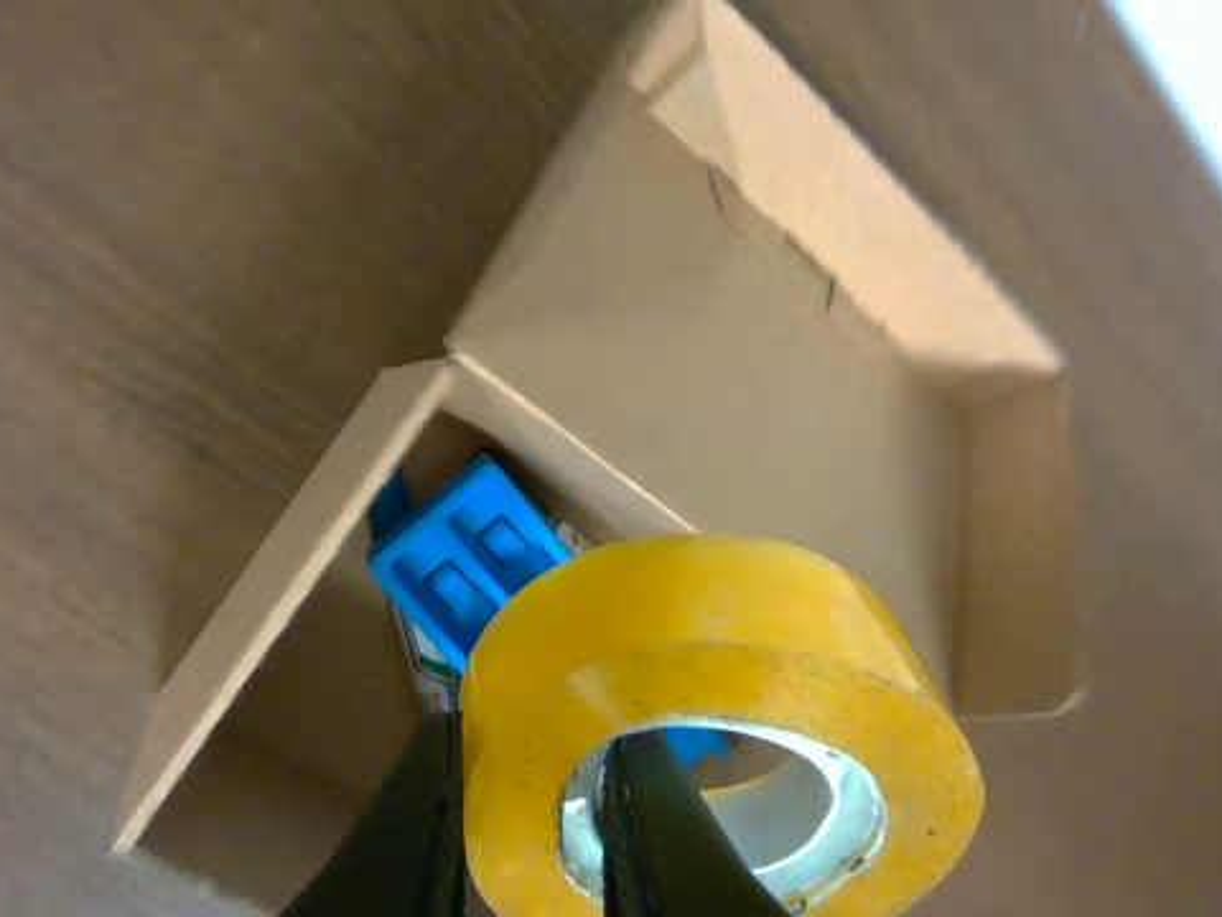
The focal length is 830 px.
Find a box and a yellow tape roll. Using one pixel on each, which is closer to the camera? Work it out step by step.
Box: at (678, 373), depth ≈ 23.4 cm
Yellow tape roll: at (693, 627), depth ≈ 7.9 cm
Depths: 7.9 < 23.4
Closer: yellow tape roll
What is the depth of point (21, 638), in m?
0.259
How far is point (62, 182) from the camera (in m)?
0.254
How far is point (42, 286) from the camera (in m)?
0.254
